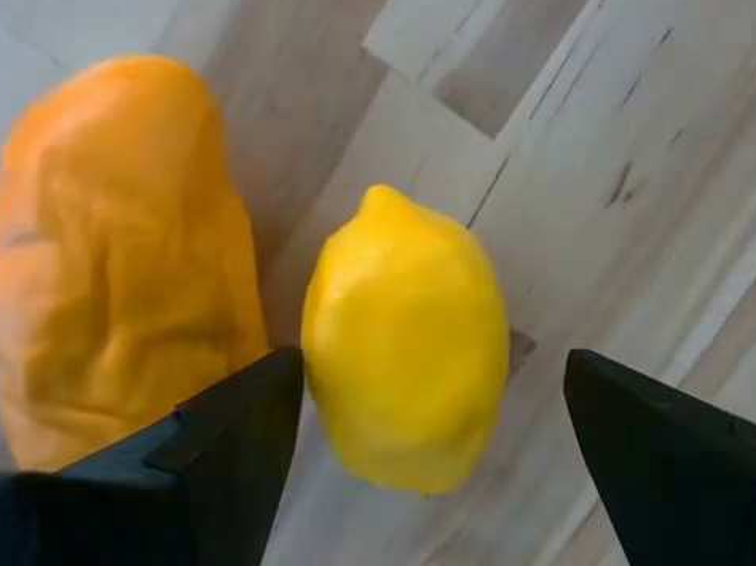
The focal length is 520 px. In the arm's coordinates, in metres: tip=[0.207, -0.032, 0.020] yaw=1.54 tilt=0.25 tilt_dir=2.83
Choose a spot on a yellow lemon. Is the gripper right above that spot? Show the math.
Yellow lemon: pixel (405, 318)
Going straight down, the gripper lands at: (445, 373)
Offset right in the picture ≈ -0.009 m
Offset up in the picture ≈ 0.014 m
Picture right, in the arm's axes = (cos(yaw), sin(yaw)) = (cos(1.54), sin(1.54)) = (0.031, 1.000)
Picture up, in the arm's axes = (-sin(yaw), cos(yaw)) = (-1.000, 0.031)
Move = offset right · picture right + offset up · picture up = -0.009 · (0.031, 1.000) + 0.014 · (-1.000, 0.031) = (-0.014, -0.009) m
New position = tip + move = (0.207, -0.032) + (-0.014, -0.009) = (0.193, -0.041) m
Length of the move = √((-0.014)² + (-0.009)²) = 0.017 m
Lined up (within 0.02 m)? 0.017 < 0.02, so yes
